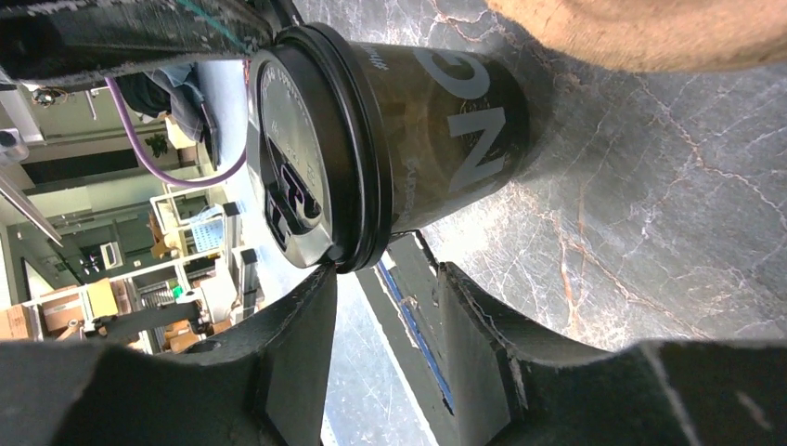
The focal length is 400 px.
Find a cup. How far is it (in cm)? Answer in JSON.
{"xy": [389, 129], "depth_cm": 12.0}
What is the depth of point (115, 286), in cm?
307.5
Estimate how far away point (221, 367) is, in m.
0.05
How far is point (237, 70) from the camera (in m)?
0.53
